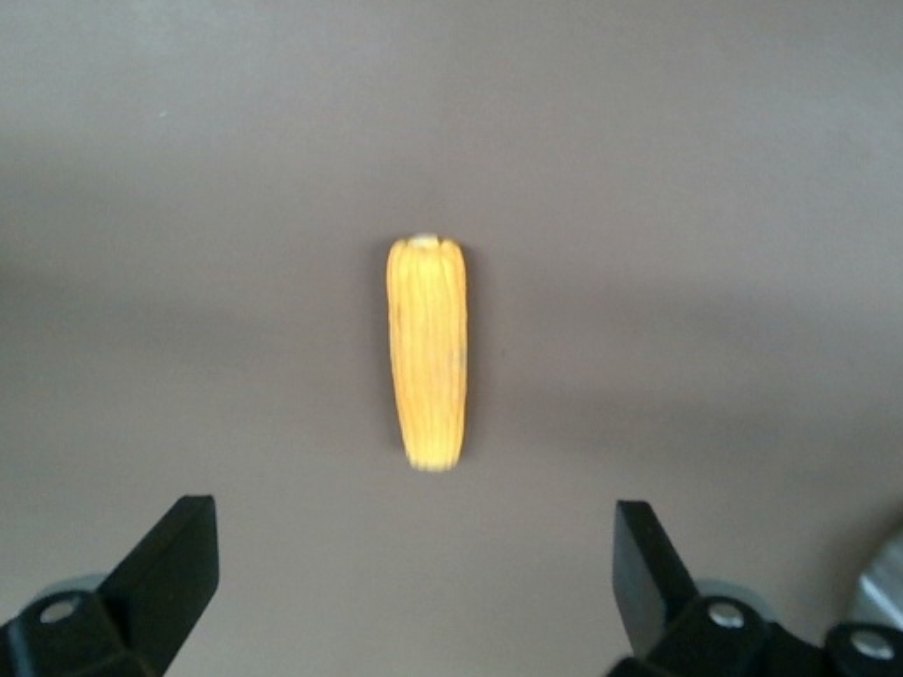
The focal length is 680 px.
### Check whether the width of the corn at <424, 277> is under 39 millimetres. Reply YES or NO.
NO

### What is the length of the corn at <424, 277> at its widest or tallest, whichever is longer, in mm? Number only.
159

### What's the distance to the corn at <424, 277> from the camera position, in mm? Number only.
420

